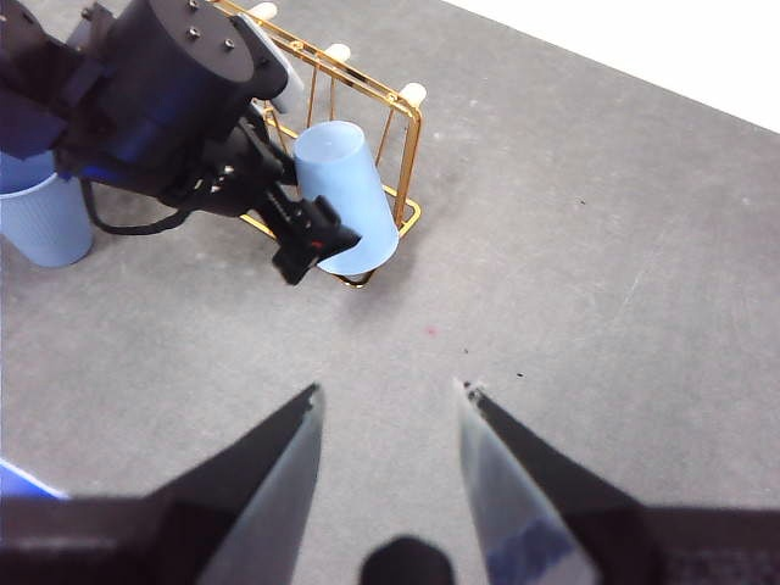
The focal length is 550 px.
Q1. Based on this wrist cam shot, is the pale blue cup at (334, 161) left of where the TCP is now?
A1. yes

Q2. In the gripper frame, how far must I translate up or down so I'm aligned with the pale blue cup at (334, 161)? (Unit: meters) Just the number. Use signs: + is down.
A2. -0.018

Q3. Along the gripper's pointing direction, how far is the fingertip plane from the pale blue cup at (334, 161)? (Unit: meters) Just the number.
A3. 0.276

